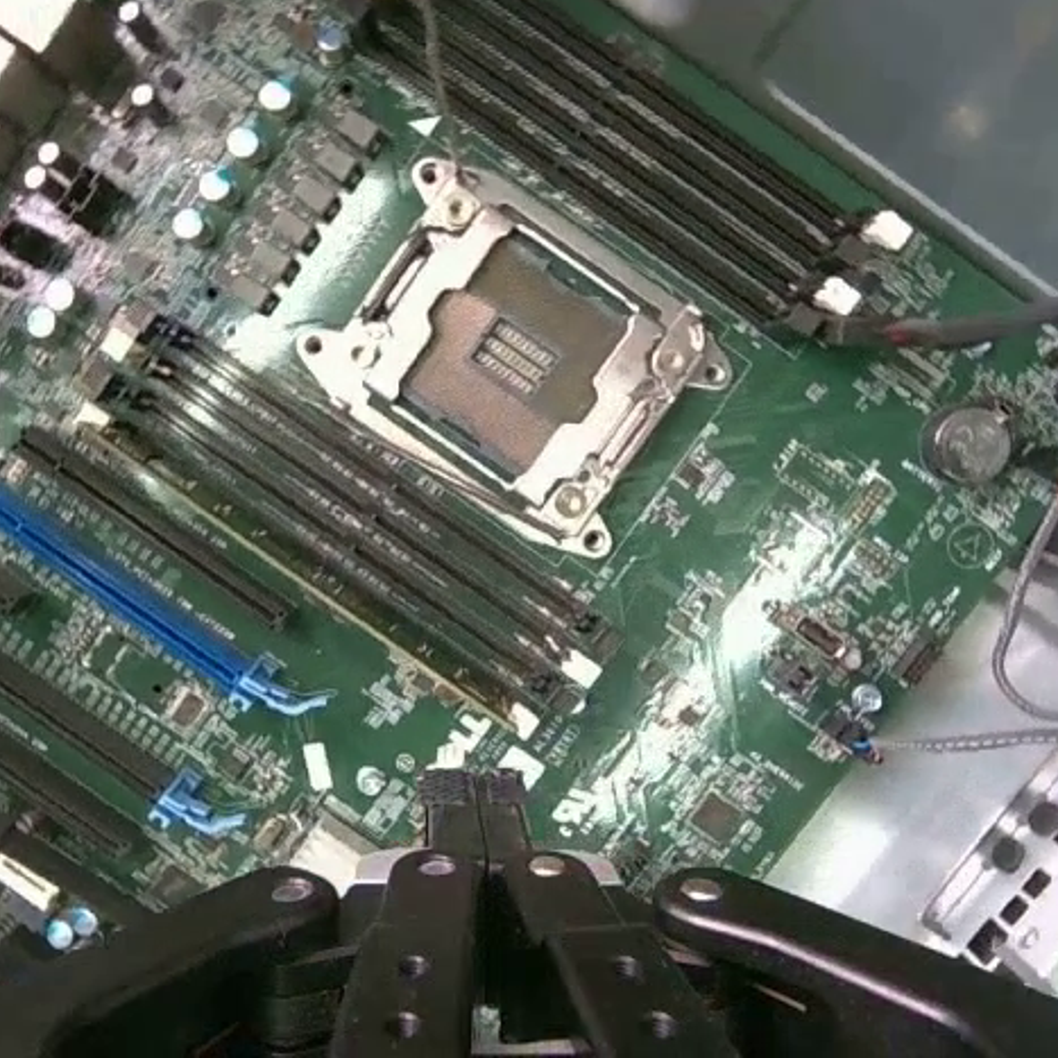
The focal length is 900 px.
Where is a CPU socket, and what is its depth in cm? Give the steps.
Position in the image: (513, 356)
Edge pixels: (386, 270), (642, 442)
Apparent size = √((642 - 386)² + (442 - 270)²) = 308 px
True size ≈ 8.3 cm
Depth = focal length · true size / apparent size = 900 · 8.3 / 308 = 24.3 cm
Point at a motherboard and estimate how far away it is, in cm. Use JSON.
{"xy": [352, 440], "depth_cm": 24.8}
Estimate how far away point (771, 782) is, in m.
0.250
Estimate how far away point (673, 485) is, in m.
0.245
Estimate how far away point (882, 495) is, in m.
0.243
